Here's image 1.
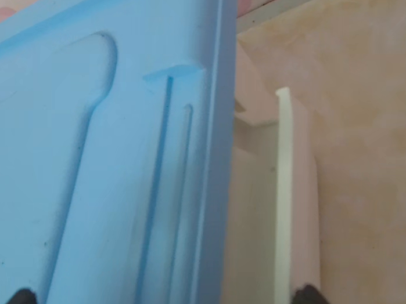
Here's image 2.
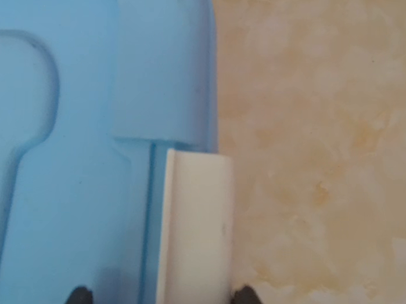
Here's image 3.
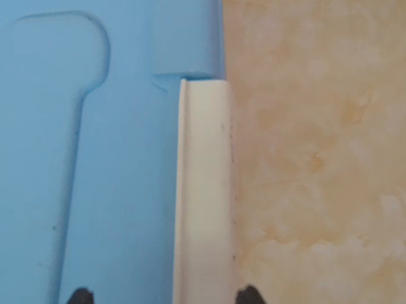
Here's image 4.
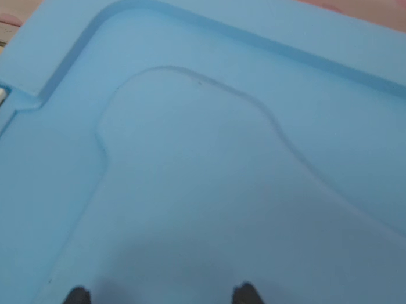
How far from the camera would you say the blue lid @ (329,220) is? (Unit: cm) 11.2
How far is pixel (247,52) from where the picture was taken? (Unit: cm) 13.0
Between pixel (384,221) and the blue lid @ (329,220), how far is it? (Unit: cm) 1.4
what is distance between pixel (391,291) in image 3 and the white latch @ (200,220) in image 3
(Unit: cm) 21.3
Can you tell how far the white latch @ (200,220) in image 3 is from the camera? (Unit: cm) 13.2
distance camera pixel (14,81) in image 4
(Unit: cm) 12.0
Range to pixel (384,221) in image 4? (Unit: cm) 11.3
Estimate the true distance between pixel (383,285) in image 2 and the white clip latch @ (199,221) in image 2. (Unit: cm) 20.8
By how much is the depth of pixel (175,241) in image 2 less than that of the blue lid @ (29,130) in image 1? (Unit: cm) 7.3
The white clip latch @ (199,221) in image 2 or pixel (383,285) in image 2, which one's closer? white clip latch @ (199,221) in image 2
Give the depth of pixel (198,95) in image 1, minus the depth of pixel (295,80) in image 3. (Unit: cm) -21.0
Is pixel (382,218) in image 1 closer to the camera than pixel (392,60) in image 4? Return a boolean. False
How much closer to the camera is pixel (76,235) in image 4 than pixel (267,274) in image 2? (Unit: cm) 16.4
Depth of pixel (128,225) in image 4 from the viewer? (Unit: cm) 10.9
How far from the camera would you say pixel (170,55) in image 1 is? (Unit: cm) 12.7
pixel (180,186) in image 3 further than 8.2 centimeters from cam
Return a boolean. True
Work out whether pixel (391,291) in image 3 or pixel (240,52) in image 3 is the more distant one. pixel (240,52) in image 3
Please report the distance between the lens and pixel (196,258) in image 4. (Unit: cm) 10.8
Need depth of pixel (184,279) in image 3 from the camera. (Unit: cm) 12.8
